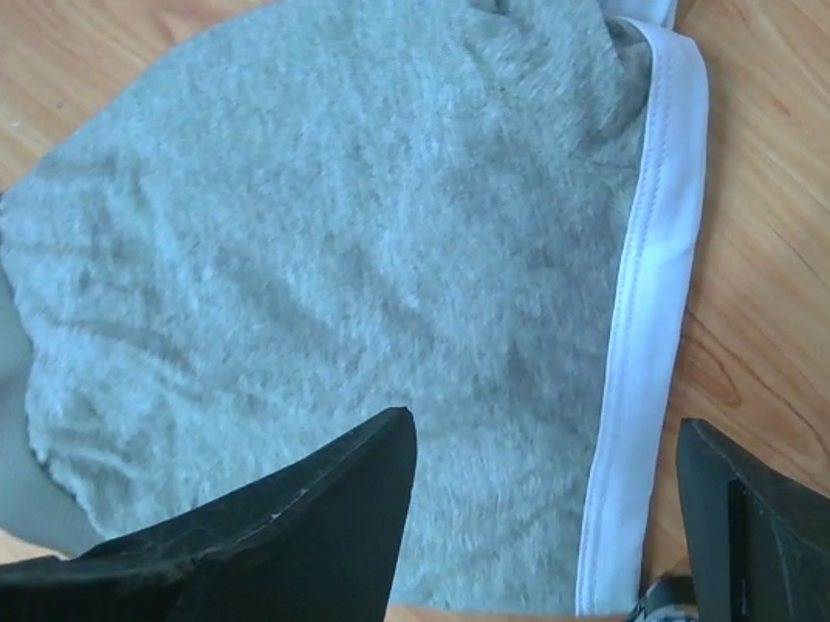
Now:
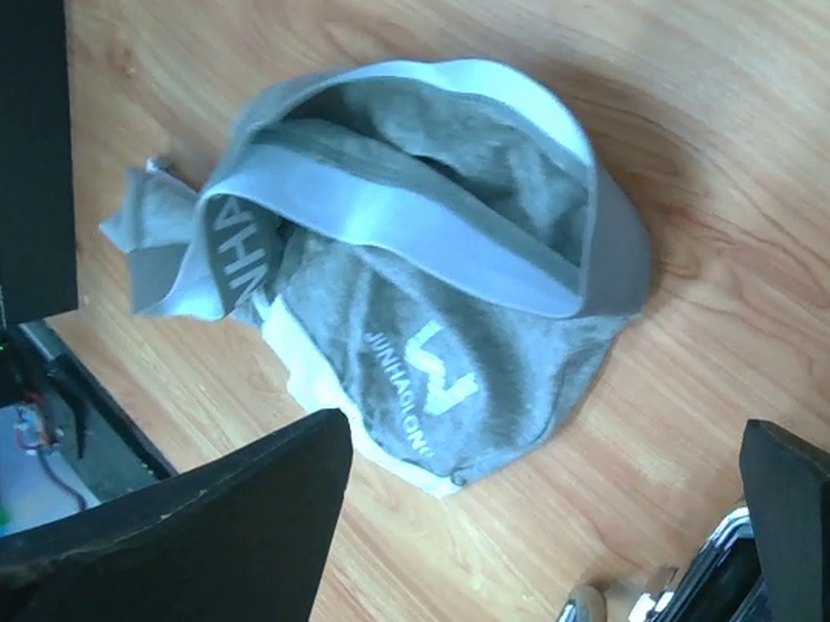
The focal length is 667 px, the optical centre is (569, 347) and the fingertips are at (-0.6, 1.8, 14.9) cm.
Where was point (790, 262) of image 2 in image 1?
[708, 360]
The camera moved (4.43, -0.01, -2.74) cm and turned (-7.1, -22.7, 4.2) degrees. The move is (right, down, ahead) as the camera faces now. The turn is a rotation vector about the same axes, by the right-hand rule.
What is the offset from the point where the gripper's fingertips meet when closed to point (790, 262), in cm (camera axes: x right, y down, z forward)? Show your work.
Same point in image 1: (708, 360)
Lens distortion: small
Without the rotation = (708, 360) rotated by (7.1, 22.7, -4.2) degrees = (1027, 247)
Shift in x = 1027 - 790 = 237 px
Pixels from centre = 1027 - 569 = 458 px
Depth = (focal length · move right - pixels from centre · move ahead) / shift = (667 · 4.43 - 458 · (-2.74)) / 237 = (2954.81 - (-1254.92)) / 237 = 4209.73 / 237 = 17.8 cm
Right of the camera = (x - centre x) · depth / focal length = (790 - 569) · 17.8 / 667 = 5.9 cm
Down from the camera = (y - centre y) · depth / focal length = (262 - 347) · 17.8 / 667 = -2.3 cm
From the fingertips = (right, down, depth) - fingertips = (5.9, -2.3, 17.8) - (-0.6, 1.8, 14.9) = (6.5, -4.1, 2.9) cm
Between the fingers? no
